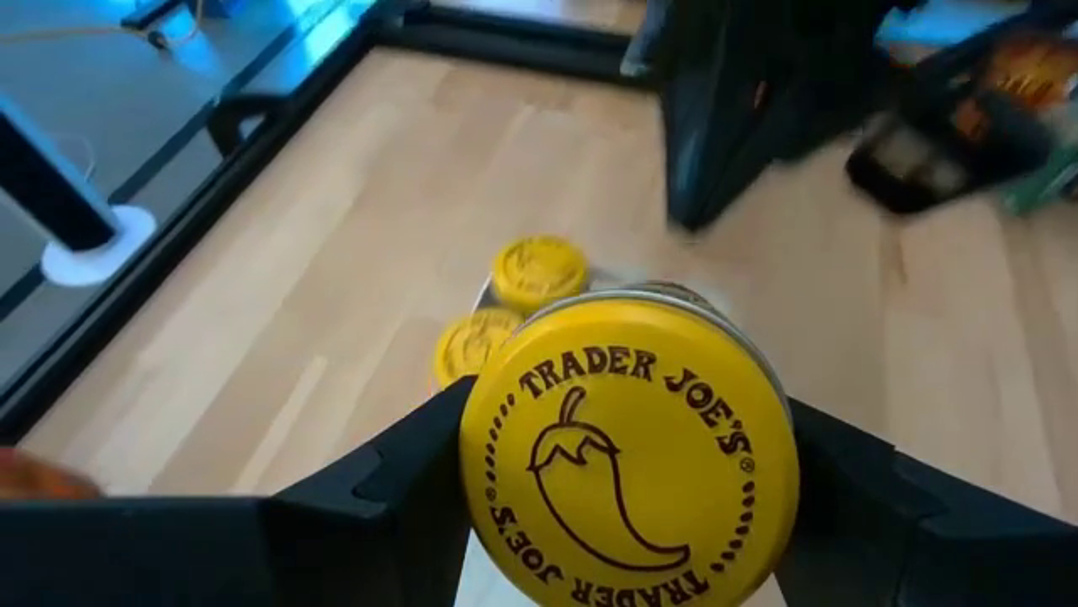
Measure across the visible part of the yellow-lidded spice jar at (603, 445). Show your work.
Actual size ≈ 4.6 cm
Endpoints: (460, 445), (794, 445)
Apparent size = 794 - 460 = 334 px
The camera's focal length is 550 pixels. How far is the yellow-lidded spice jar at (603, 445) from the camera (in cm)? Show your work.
Depth = focal length × actual size / apparent size = 550 × 4.6 / 334 = 7.6 cm
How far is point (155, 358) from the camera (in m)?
0.376
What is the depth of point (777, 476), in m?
0.071
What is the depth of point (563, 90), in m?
0.548
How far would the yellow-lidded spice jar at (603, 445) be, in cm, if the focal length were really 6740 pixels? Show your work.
Depth = focal length × actual size / apparent size = 6740 × 4.6 / 334 = 92.8 cm
